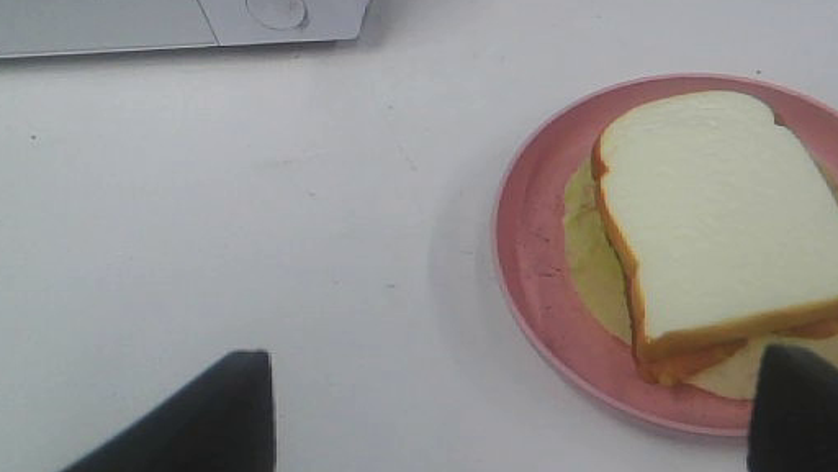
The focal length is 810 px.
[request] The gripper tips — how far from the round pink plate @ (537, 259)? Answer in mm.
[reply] Approx. 299mm
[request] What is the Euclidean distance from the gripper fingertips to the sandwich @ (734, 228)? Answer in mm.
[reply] Approx. 269mm
